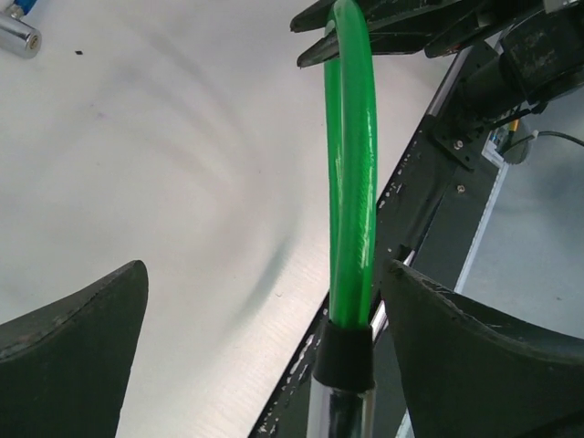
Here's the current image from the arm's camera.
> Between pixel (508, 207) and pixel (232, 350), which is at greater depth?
Pixel (508, 207), it's more distant.
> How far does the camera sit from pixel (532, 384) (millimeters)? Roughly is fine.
That's 66 millimetres.
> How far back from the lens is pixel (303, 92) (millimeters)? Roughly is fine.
Close to 420 millimetres.
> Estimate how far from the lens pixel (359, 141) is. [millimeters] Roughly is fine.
105 millimetres or so.
